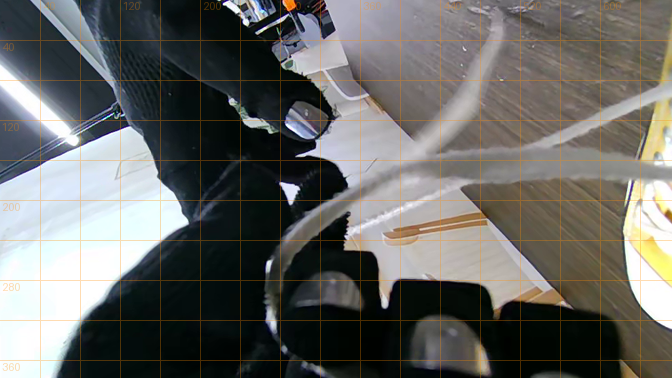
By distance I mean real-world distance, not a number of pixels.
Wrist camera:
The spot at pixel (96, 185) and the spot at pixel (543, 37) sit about 81.6 cm from each other.
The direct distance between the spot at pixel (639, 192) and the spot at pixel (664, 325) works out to 7.6 cm.
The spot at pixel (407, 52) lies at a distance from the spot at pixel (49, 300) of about 63.7 cm.
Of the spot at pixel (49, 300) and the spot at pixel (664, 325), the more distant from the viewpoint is the spot at pixel (49, 300).
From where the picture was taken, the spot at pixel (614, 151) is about 23.8 cm away.
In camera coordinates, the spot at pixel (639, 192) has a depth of 15.8 cm.
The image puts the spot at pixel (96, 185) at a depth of 76.7 cm.
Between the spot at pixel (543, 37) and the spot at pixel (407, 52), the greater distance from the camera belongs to the spot at pixel (407, 52).
